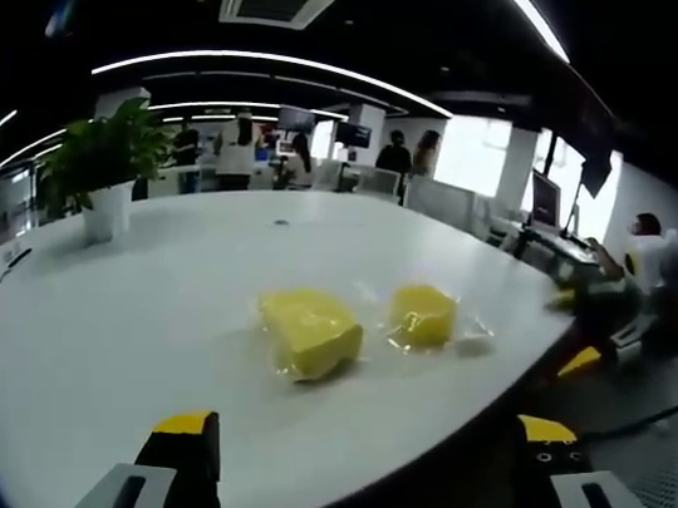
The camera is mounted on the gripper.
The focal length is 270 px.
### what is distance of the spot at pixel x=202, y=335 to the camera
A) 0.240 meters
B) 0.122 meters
A

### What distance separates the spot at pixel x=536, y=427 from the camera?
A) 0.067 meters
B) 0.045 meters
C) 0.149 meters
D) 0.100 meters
A

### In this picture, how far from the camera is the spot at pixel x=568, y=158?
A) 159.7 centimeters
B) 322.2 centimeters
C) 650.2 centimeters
B

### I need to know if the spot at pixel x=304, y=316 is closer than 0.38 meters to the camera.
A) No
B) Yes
B

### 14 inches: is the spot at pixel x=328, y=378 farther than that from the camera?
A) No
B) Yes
A

